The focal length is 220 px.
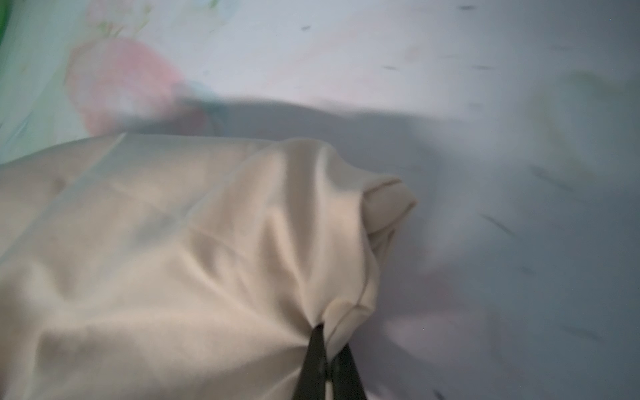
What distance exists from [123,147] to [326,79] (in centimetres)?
12.2

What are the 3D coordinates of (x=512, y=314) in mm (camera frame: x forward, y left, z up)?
(79, -67, -36)

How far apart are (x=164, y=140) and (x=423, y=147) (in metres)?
0.136

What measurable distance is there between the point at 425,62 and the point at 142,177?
0.143 metres

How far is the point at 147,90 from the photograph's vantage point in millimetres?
151

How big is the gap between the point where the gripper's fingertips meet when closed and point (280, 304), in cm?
2.1

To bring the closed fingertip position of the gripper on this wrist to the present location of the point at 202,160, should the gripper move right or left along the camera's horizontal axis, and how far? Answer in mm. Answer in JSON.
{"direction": "left", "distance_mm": 61}

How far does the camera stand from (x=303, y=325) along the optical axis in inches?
3.86

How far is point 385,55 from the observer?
101 mm

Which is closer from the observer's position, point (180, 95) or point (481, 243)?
point (481, 243)

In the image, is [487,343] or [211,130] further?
[211,130]

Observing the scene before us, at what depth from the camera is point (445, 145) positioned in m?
0.090

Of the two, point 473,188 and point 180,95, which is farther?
point 180,95

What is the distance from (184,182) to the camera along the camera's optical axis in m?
0.111

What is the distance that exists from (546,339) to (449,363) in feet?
0.106

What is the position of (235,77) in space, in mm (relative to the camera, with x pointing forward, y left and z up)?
(127, 50, 68)

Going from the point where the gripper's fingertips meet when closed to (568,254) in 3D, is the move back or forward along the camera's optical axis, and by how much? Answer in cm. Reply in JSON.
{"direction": "back", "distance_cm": 1.8}

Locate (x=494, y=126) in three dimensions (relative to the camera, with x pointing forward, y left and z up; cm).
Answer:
(8.5, -6.5, 2.8)

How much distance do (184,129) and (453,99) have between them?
0.142 metres

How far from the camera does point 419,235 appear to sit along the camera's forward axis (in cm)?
9.1

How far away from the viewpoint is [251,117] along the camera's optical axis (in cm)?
12.0

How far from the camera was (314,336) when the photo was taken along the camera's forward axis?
0.085 m

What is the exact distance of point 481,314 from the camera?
3.24 inches

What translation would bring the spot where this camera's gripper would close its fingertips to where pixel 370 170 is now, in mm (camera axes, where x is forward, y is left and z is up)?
(4, -21, 65)

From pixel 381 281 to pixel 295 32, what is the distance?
4.83 inches
